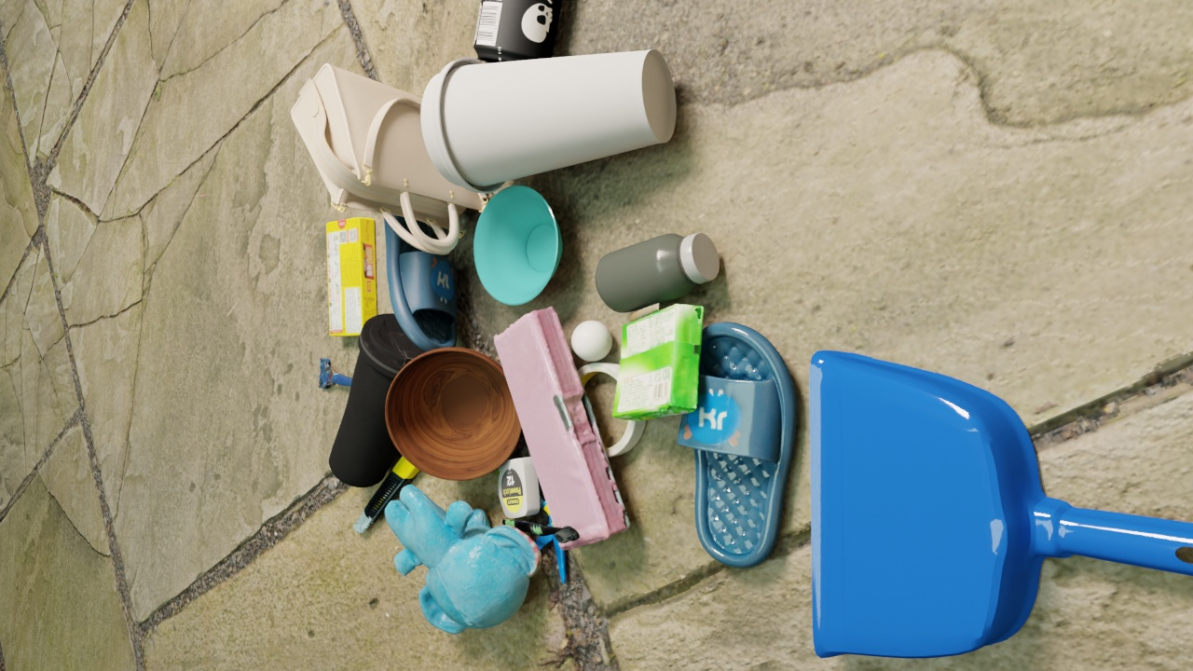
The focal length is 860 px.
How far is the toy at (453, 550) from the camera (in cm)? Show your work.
Edge pixels: (384, 513), (529, 586)
True size across the line of sight ≈ 17.6 cm
Apparent size = √((529 - 384)² + (586 - 513)²) = 162 px
Distance from the camera = focal length × true size / apparent size = 860 × 17.6 / 162 = 93.4 cm
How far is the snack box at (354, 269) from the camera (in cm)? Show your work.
Edge pixels: (350, 217), (353, 336)
True size across the line of sight ≈ 15.4 cm
Apparent size = √((353 - 350)² + (336 - 217)²) = 119 px
Distance from the camera = focal length × true size / apparent size = 860 × 15.4 / 119 = 111.3 cm
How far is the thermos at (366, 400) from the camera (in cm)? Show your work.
Edge pixels: (393, 315), (351, 486)
True size across the line of sight ≈ 21.1 cm
Apparent size = √((393 - 351)² + (486 - 315)²) = 176 px
Distance from the camera = focal length × true size / apparent size = 860 × 21.1 / 176 = 103.1 cm
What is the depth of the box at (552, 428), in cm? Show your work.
Edge pixels: (523, 316), (598, 541)
True size across the line of sight ≈ 23.6 cm
Apparent size = √((598 - 523)² + (541 - 316)²) = 237 px
Distance from the camera = focal length × true size / apparent size = 860 × 23.6 / 237 = 85.6 cm
